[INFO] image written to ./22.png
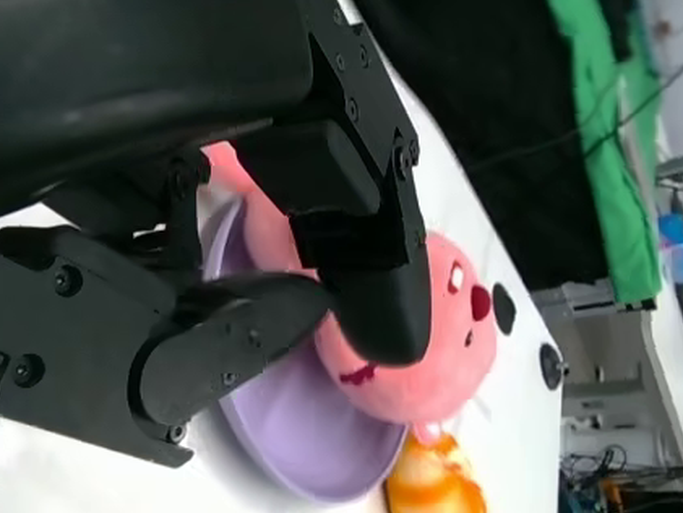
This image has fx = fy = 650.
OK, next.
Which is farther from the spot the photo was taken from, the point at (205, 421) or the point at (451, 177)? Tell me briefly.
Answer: The point at (451, 177) is the farther one.
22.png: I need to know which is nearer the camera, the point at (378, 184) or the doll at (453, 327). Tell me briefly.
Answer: The point at (378, 184).
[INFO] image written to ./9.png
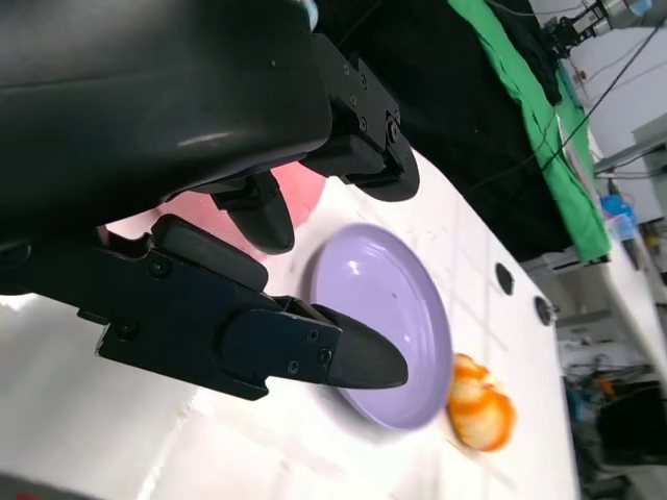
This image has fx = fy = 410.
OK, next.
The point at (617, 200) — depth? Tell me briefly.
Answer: It's about 123.7 cm away.
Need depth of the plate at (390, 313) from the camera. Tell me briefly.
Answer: The depth is 42.9 cm.
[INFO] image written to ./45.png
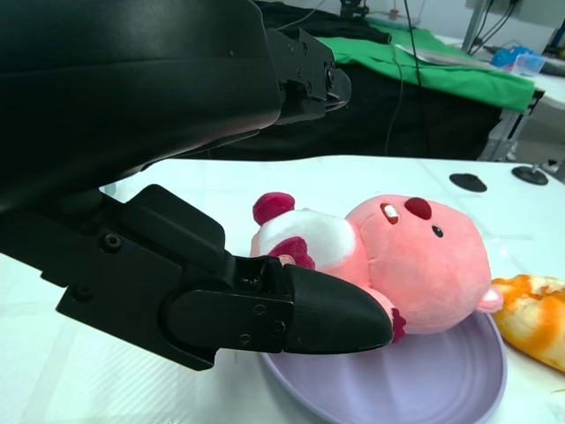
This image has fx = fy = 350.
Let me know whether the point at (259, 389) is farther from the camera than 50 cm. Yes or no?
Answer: No
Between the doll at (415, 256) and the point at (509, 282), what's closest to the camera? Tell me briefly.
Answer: The doll at (415, 256).
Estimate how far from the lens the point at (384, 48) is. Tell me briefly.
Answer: Estimated at 89.6 cm.
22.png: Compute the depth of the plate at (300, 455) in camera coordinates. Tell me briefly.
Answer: I'd estimate 37.2 cm.
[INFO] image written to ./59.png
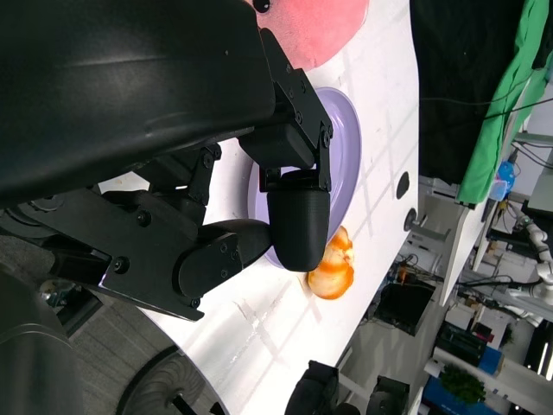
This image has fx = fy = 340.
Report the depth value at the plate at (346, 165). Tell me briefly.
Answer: Its depth is about 44.5 cm.
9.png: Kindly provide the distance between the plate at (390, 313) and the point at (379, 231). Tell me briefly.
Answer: My estimate is 8.7 cm.
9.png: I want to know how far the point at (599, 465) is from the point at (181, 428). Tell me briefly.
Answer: About 139.2 cm.
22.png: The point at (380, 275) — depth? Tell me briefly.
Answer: Depth: 15.4 cm.
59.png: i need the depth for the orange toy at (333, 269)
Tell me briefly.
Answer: Roughly 46.2 cm from the viewpoint.
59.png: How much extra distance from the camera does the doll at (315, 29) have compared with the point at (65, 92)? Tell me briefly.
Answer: 15.7 cm more distance.
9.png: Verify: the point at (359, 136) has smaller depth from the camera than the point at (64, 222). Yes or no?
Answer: No
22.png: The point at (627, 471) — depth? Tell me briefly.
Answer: About 219.6 cm from the camera.
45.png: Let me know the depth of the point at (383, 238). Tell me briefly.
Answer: 24.2 cm, roughly.
